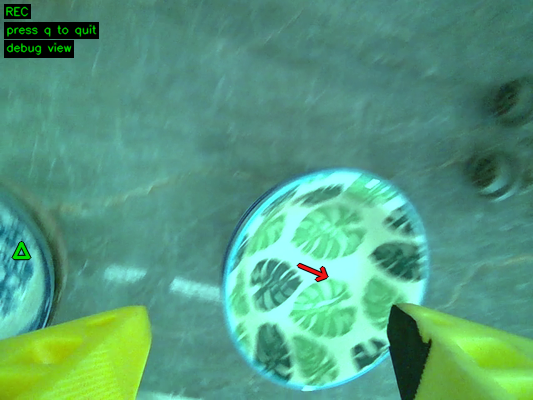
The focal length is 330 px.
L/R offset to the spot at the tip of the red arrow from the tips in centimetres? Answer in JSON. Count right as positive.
{"right_cm": 4.1}
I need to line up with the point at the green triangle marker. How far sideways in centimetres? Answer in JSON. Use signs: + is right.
{"right_cm": -14.4}
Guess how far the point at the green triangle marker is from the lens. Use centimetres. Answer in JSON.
{"value_cm": 19.0}
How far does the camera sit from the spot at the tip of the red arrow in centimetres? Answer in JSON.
{"value_cm": 22.7}
